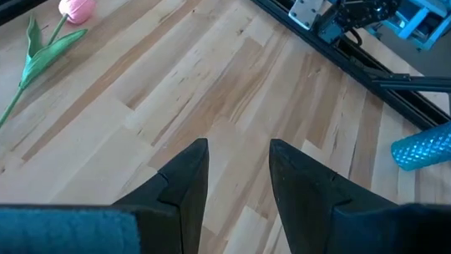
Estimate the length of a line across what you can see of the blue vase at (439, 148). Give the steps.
Physical size ≈ 5.6 cm
Endpoints: (435, 127), (442, 161)
Size in pixels = √((442 − 435)² + (161 − 127)²) = 35 px
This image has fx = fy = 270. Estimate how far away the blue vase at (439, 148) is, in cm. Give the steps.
Depth = focal length × physical size / size in pixels = 270 × 5.6 / 35 = 43.2 cm
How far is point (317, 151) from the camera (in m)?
0.417
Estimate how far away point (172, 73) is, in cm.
38.0
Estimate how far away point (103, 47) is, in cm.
35.7
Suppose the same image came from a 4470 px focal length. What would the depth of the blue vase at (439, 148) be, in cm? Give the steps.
Depth = focal length × physical size / size in pixels = 4470 × 5.6 / 35 = 715.2 cm
